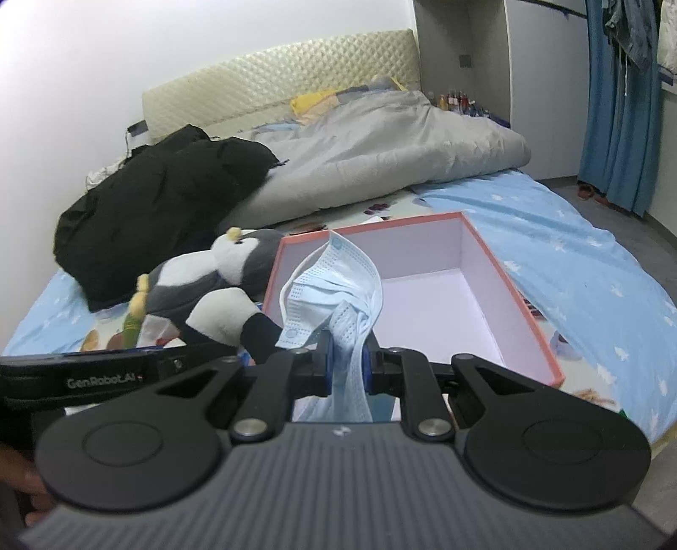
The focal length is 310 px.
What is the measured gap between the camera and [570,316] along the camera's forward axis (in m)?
0.41

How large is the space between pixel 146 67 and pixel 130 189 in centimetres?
159.9

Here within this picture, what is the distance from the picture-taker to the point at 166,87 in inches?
61.48

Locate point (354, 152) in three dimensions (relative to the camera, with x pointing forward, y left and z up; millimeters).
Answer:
(839, -27, 305)

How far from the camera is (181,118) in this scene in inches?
66.11

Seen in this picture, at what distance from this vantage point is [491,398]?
0.06 metres

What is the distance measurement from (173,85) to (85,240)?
1.52 m

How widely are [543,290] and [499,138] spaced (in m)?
0.59

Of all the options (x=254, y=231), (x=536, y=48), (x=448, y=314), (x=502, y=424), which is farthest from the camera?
(x=536, y=48)

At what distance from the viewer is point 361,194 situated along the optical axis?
0.76 metres

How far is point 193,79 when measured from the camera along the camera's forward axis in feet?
5.13

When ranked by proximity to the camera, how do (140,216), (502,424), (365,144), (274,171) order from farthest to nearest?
(365,144) > (274,171) > (140,216) > (502,424)

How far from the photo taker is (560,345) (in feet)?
1.21

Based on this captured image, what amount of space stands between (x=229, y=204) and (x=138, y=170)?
1.102ft

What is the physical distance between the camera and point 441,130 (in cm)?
99.9

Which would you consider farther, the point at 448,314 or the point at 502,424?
the point at 448,314

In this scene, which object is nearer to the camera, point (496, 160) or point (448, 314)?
point (448, 314)

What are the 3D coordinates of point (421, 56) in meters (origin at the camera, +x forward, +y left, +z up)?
(1.645, -0.487, 1.306)

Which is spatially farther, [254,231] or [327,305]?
[254,231]

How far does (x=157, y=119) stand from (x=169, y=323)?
1845mm

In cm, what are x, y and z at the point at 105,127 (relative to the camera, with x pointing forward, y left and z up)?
(163.4, 173.7, 97.6)

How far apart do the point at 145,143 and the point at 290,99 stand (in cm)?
106.2

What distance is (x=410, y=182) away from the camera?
0.79 meters
